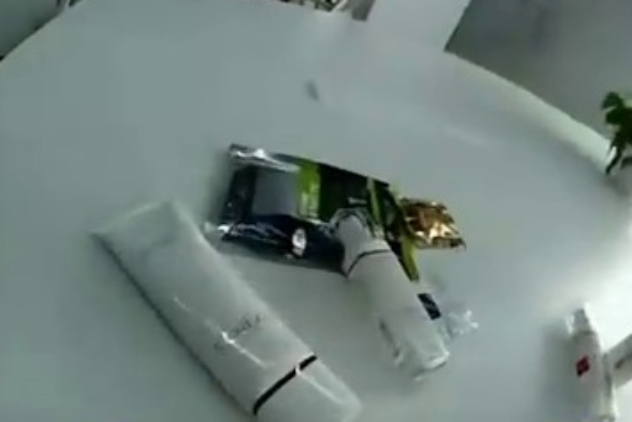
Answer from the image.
**I'm wondering whether the small tube near (371, 266) is less wide than 0.5 inches.**
No.

**which of the small tube near (371, 266) and the large white tube near (241, 340) does the camera see from farther away**
The small tube.

